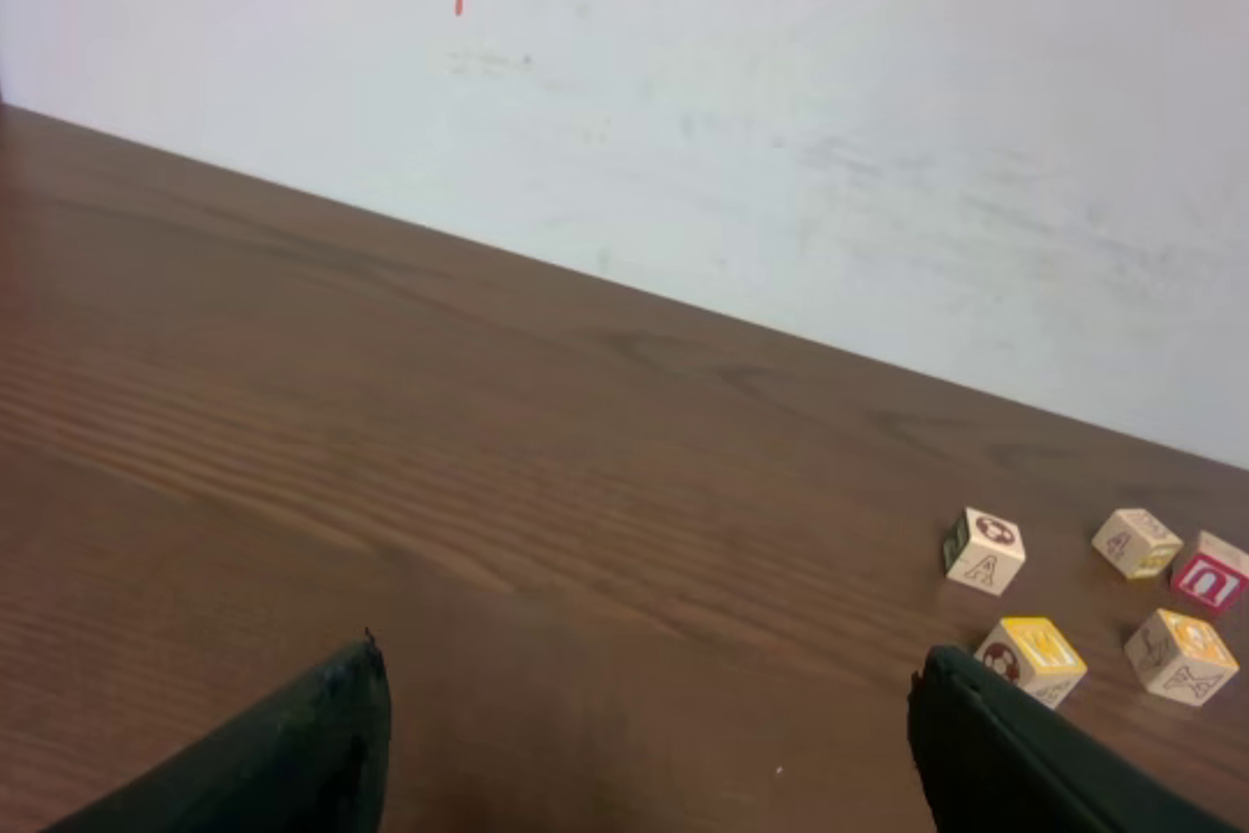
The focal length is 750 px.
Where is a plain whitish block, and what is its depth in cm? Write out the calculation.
Pixel: (984, 540)
Opposite edges: (971, 584), (995, 519)
Size in pixels = √((995 - 971)² + (584 - 519)²) = 69 px
True size ≈ 3.7 cm
Depth = focal length × true size / size in pixels = 750 × 3.7 / 69 = 40.2 cm
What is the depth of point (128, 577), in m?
0.274
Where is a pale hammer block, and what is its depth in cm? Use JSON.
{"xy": [1025, 651], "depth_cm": 32.4}
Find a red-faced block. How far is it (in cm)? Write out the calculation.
Pixel: (1210, 568)
Opposite edges: (1198, 601), (1227, 543)
Size in pixels = √((1227 - 1198)² + (601 - 543)²) = 65 px
True size ≈ 3.9 cm
Depth = focal length × true size / size in pixels = 750 × 3.9 / 65 = 45.0 cm
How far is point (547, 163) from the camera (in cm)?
56.9
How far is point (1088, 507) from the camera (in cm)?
51.1
